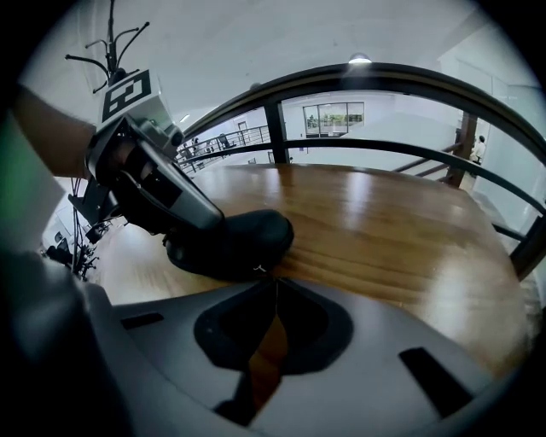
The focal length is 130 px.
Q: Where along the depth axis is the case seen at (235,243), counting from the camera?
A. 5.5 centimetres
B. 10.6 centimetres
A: B
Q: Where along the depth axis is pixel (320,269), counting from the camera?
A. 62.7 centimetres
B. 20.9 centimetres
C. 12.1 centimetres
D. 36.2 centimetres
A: C
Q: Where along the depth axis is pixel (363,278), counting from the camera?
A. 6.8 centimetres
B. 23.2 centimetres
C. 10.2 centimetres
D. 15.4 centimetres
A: C
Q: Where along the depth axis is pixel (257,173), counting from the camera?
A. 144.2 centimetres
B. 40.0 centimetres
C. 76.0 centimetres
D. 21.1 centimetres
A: B
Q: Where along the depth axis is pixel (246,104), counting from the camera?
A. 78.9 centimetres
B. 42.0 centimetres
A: B
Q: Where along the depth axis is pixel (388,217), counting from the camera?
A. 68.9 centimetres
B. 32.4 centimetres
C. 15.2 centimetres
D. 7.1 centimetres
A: C
